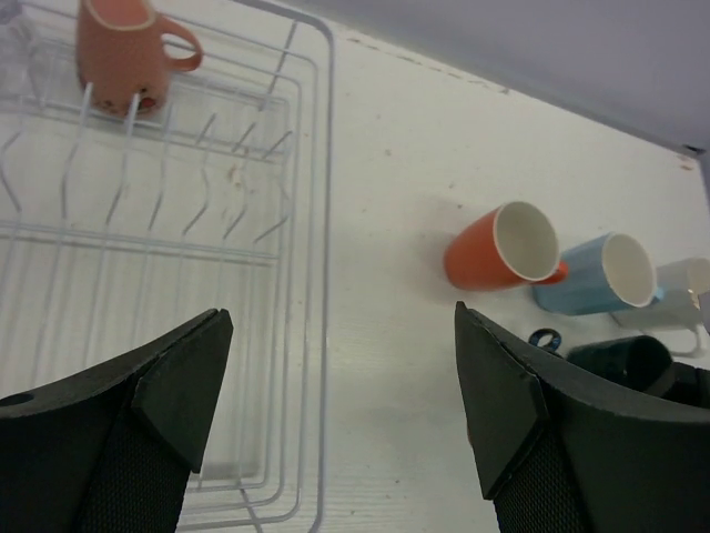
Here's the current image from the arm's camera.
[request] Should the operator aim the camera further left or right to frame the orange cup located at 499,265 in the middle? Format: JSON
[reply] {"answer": "right"}
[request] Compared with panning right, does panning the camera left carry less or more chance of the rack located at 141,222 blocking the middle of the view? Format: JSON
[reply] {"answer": "more"}
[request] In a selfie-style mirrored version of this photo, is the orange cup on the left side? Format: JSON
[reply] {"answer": "yes"}
